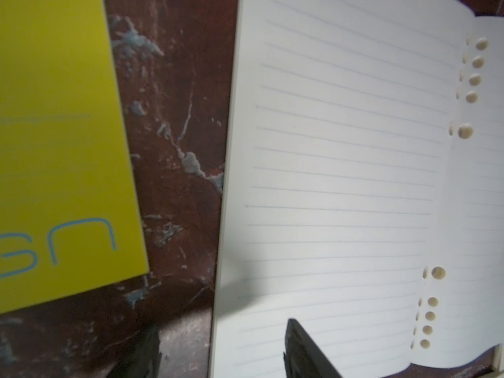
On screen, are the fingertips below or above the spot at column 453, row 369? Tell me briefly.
The fingertips appear above the spot at column 453, row 369 in the camera image.
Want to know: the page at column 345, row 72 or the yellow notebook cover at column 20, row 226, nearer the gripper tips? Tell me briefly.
Looks like the yellow notebook cover.
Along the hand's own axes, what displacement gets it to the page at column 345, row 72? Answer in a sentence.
It's 6.0 cm right, 9.0 cm up and 6.2 cm forward.
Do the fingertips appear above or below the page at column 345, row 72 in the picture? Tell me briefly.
In the picture, the fingertips are below the page at column 345, row 72.
